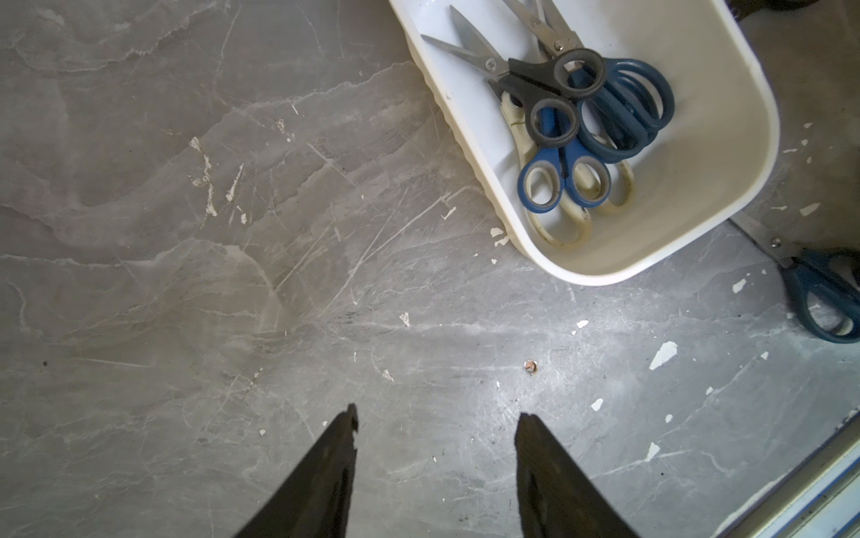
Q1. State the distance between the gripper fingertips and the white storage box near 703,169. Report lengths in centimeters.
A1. Something like 23.2cm.

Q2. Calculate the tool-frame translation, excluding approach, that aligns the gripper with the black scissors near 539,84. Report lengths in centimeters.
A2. It's 7.5cm to the right and 9.6cm up in the gripper's frame.

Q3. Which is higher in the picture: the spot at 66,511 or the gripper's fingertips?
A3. In the picture, the gripper's fingertips appear higher than the spot at 66,511.

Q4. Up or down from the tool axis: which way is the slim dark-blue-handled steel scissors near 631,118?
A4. Move up.

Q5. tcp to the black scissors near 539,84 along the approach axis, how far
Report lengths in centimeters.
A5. 17.5cm.

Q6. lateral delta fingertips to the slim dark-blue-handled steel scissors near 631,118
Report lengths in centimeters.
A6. I'd say 13.6cm to the right.

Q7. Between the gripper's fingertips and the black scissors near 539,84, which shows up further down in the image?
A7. In the image, the gripper's fingertips appear further down.

